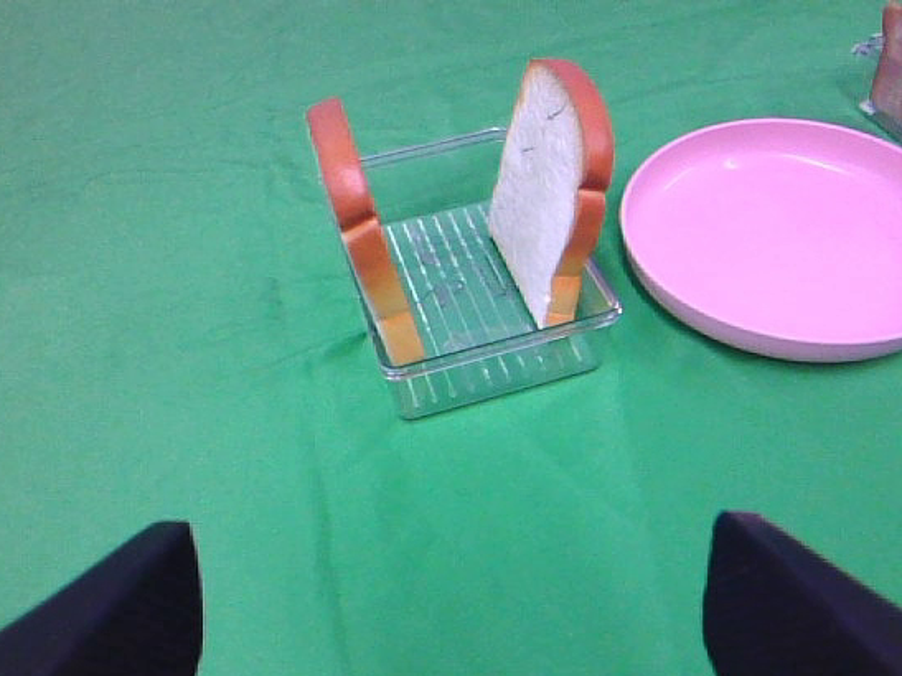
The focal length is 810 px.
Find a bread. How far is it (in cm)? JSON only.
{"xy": [558, 157], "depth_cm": 43.3}
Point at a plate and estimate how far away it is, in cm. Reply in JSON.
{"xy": [795, 239], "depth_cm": 52.4}
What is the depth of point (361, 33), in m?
0.752
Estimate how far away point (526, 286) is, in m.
0.495
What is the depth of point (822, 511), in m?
0.402
